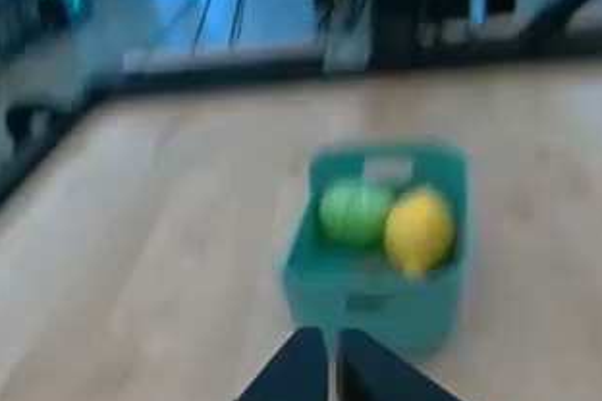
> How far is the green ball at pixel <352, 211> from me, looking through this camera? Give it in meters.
roughly 0.410 m
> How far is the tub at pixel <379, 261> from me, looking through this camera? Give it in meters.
roughly 0.411 m
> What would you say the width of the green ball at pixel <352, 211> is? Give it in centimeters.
roughly 4.6 cm
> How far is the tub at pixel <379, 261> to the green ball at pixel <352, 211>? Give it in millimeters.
roughly 37 mm
